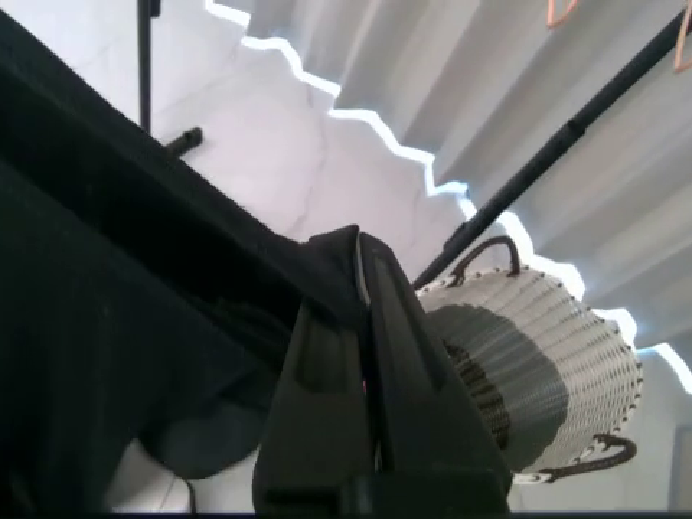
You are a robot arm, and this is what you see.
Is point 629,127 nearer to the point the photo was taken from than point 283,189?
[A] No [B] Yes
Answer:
B
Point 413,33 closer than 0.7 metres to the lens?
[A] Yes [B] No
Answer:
B
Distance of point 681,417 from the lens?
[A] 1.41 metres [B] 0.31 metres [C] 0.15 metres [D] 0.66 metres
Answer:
A
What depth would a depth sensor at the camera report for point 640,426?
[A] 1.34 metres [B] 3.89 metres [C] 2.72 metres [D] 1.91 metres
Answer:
A
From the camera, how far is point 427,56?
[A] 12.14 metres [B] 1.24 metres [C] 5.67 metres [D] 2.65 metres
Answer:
B
